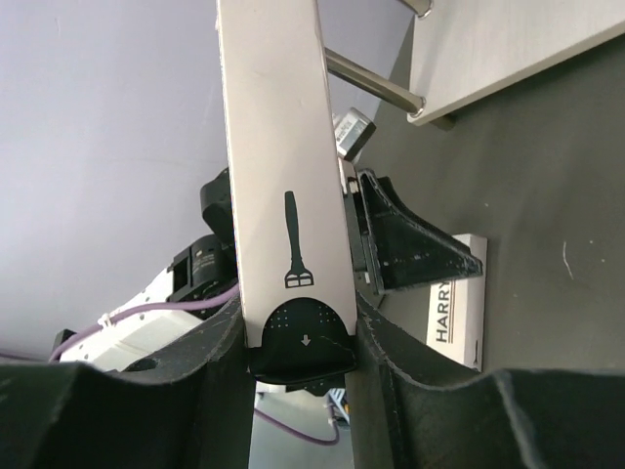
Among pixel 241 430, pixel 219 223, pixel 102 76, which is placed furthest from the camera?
pixel 102 76

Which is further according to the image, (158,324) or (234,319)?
(158,324)

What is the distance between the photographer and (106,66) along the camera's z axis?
0.593m

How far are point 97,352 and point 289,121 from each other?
0.391 m

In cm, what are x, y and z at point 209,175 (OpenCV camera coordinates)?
(-19.3, -11.7, 71.8)

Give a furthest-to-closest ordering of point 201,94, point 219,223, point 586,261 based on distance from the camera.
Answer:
point 201,94
point 586,261
point 219,223

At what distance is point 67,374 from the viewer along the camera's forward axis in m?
0.034

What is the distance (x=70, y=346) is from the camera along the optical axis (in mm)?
427

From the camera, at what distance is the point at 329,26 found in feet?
2.317

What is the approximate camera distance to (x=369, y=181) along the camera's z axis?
299 mm

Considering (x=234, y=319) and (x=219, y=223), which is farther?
(x=219, y=223)

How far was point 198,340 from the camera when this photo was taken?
89 millimetres

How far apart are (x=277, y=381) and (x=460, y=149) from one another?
503mm

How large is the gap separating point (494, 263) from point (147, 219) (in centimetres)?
58.0

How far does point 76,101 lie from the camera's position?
1.948 feet

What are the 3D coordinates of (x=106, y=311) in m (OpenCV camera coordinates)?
(-0.397, 0.142, 0.733)

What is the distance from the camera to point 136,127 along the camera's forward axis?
64.0 centimetres

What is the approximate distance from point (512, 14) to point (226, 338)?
19.55 inches

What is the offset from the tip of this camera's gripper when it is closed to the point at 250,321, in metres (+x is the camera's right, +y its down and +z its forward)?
(-0.014, 0.004, -0.040)

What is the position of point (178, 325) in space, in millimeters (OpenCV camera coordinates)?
(-134, 88, 382)

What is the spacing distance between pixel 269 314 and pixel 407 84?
65.2 centimetres

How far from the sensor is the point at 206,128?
68.5 cm

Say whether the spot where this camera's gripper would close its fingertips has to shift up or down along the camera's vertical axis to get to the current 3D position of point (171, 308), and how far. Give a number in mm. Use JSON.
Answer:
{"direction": "down", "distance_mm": 48}

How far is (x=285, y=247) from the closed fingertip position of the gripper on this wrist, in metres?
0.040

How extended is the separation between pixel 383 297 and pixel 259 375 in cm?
50.6

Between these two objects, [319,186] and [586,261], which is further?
[586,261]

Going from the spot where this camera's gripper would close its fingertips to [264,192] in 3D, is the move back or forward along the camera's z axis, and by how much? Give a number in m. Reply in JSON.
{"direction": "back", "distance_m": 0.034}
